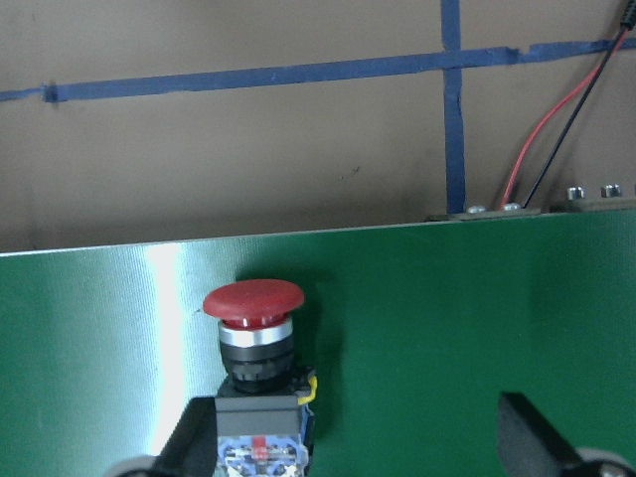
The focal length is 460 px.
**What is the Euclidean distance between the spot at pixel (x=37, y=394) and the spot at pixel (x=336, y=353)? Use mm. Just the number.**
142

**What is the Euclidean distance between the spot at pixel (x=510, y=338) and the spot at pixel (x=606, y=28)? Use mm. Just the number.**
182

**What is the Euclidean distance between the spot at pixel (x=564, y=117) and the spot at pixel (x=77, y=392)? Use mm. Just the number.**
285

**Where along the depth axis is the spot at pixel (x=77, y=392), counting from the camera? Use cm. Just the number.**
21.3

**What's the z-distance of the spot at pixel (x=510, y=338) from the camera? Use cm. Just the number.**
19.5

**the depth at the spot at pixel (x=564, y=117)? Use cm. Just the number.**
25.3

